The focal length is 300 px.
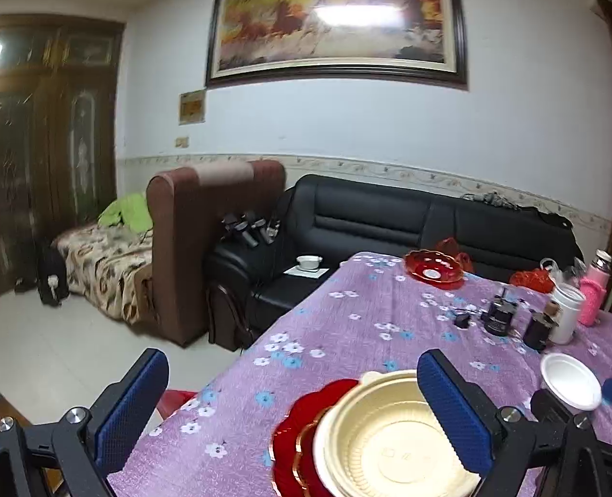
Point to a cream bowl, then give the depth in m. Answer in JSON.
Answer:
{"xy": [394, 453], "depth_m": 0.209}

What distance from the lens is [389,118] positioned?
1659 mm

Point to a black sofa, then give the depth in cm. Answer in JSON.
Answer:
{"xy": [389, 223], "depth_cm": 157.1}

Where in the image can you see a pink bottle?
[594, 289]

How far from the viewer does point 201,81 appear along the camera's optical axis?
2.075m

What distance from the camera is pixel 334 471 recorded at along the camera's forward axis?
17.3 centimetres

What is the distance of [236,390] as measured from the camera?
12.63 inches

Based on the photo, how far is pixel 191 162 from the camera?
7.611 feet

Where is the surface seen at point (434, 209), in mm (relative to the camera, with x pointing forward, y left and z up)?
(1498, -698, 218)

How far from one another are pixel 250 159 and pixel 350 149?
753 millimetres

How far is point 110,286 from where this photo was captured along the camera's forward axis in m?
1.494

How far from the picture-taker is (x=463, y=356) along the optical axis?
411 mm

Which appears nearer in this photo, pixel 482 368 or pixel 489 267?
pixel 482 368

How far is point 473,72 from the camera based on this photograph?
4.451ft

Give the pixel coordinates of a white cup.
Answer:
(565,311)

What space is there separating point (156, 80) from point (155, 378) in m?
3.065

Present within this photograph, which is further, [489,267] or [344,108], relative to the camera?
[344,108]

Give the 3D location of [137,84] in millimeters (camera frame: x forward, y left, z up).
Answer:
(2355, 1713, 1737)

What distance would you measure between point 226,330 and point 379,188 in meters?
1.164

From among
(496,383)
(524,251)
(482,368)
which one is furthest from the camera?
(524,251)

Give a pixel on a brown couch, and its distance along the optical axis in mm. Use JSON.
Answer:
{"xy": [198, 228], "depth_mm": 1328}

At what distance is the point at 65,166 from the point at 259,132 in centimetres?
198.2

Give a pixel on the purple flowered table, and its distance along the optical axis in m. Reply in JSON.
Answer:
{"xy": [342, 324], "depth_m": 0.484}
